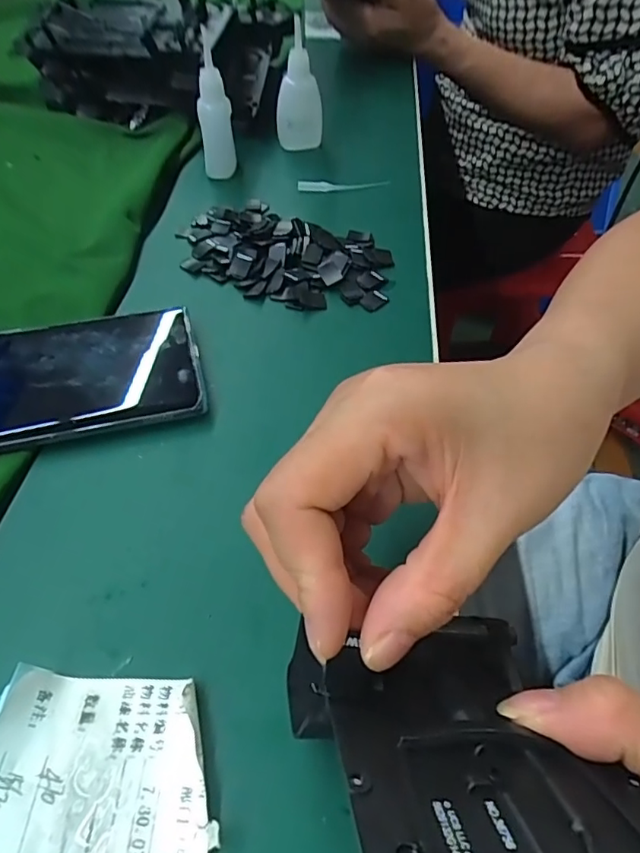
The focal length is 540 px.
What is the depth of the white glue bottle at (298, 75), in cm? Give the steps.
Endpoints: (298, 14), (297, 151)
Real span ≈ 10.4 cm
Span in the image = √((298 - 297)² + (151 - 14)²) = 137 px
Distance from the camera = focal length × real span / span in the image = 540 × 10.4 / 137 = 41.0 cm
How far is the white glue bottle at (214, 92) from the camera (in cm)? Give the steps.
Endpoints: (203, 25), (219, 180)
Real span ≈ 10.6 cm
Span in the image = √((219 - 203)² + (180 - 25)²) = 156 px
Distance from the camera = focal length × real span / span in the image = 540 × 10.6 / 156 = 36.7 cm
